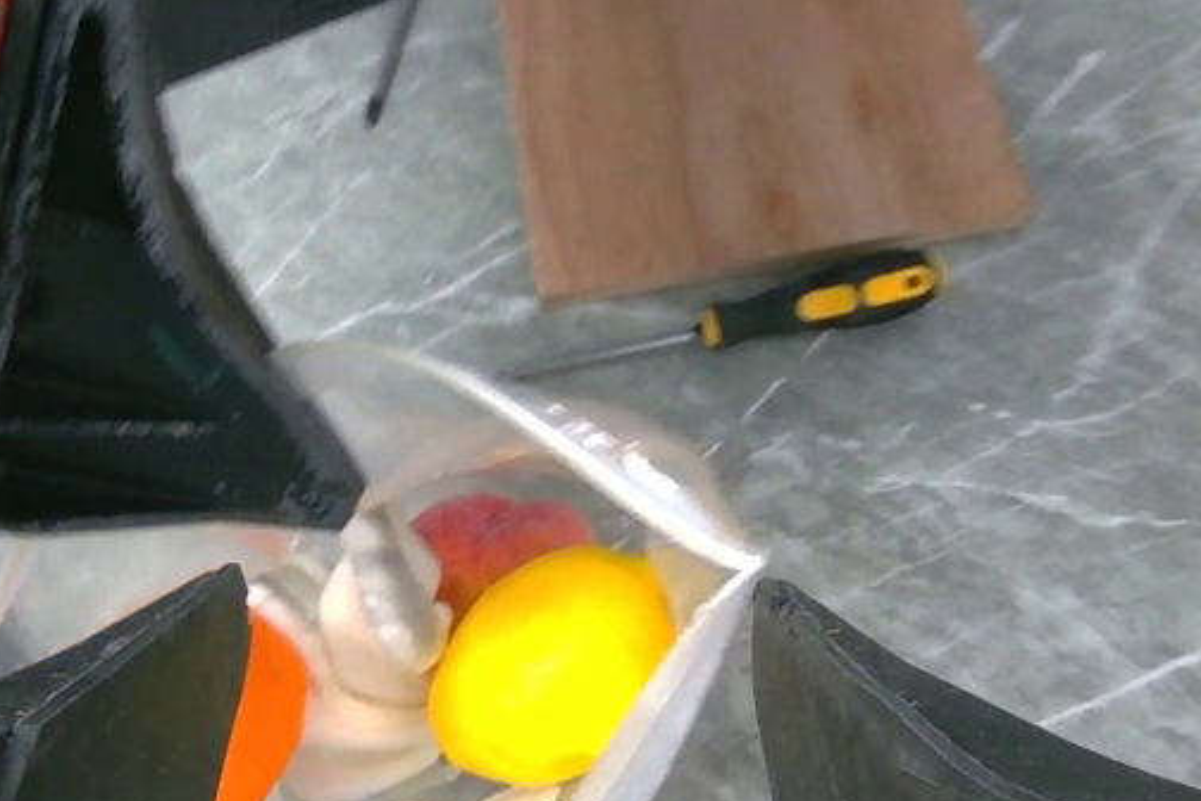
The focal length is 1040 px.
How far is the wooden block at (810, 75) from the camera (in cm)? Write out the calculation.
Physical span ≈ 22.1 cm
Edges: (514, 126), (975, 47)
Apparent span = √((975 − 514)² + (126 − 47)²) = 468 px
Distance from the camera = focal length × physical span / apparent span = 1040 × 22.1 / 468 = 49.1 cm
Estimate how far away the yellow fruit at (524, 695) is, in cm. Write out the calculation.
Physical span ≈ 8.1 cm
Edges: (475, 773), (617, 553)
Apparent span = √((617 − 475)² + (773 − 553)²) = 262 px
Distance from the camera = focal length × physical span / apparent span = 1040 × 8.1 / 262 = 32.2 cm
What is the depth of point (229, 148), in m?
0.533
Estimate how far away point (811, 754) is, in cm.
11.4
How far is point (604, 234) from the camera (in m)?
0.476
